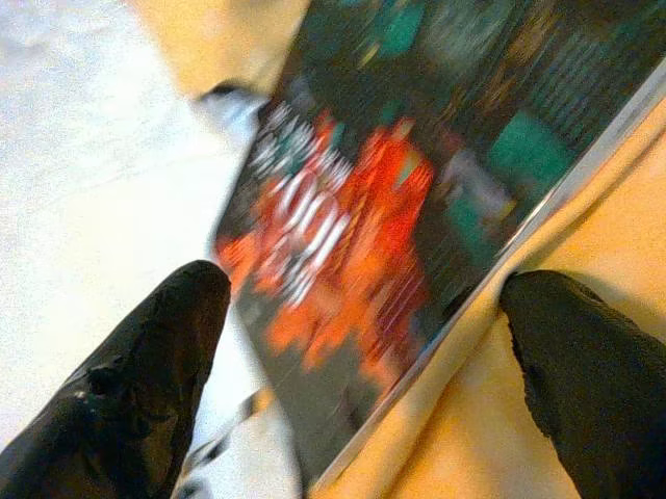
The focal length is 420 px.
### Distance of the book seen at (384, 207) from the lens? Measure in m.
The book seen at (384, 207) sits about 0.125 m away.

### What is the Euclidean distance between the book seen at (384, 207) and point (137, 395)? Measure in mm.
84 mm

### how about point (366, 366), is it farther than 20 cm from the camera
No

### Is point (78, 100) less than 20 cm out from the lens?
No

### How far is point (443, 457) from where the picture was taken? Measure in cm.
Close to 11.7 cm.

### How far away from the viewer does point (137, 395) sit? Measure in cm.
It's 6.2 cm away.

